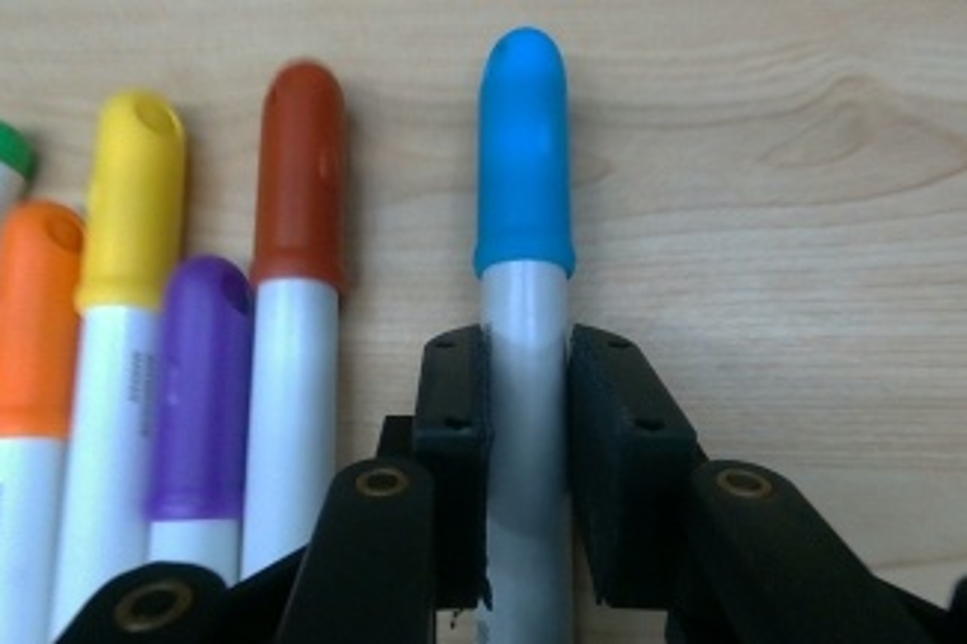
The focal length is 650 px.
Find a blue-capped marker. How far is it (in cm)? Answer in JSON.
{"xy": [526, 259], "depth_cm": 9.3}
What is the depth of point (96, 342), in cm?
11.2
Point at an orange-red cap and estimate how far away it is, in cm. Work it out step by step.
Position in the image: (304, 111)
Opposite edges: (260, 171), (343, 177)
Size in the image = √((343 − 260)² + (177 − 171)²) = 83 px
Physical size ≈ 1.5 cm
Distance = focal length × physical size ÷ size in the image = 650 × 1.5 ÷ 83 = 11.7 cm
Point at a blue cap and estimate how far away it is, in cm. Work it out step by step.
Position in the image: (526, 179)
Opposite edges: (479, 151), (568, 151)
Size in the image = 568 − 479 = 89 px
Physical size ≈ 1.4 cm
Distance = focal length × physical size ÷ size in the image = 650 × 1.4 ÷ 89 = 10.2 cm
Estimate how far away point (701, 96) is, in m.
0.127
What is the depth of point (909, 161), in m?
0.119
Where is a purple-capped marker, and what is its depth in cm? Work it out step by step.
Position in the image: (206, 319)
Opposite edges: (159, 416), (245, 421)
Size in the image = √((245 − 159)² + (421 − 416)²) = 86 px
Physical size ≈ 1.4 cm
Distance = focal length × physical size ÷ size in the image = 650 × 1.4 ÷ 86 = 10.6 cm
